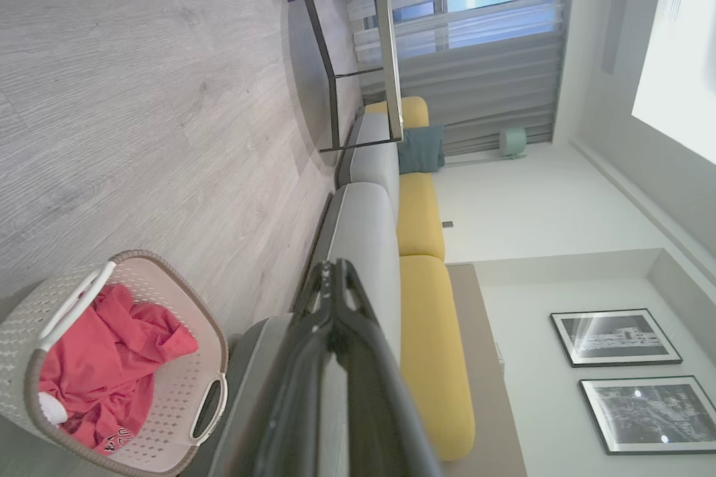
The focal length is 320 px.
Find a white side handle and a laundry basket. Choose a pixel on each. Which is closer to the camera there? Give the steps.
White side handle: at (70, 310), depth ≈ 31.9 cm
Laundry basket: at (156, 454), depth ≈ 44.6 cm
Comparison: 31.9 < 44.6
Answer: white side handle
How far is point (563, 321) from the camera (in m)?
2.345
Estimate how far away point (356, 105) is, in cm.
303.4
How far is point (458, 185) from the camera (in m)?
3.580
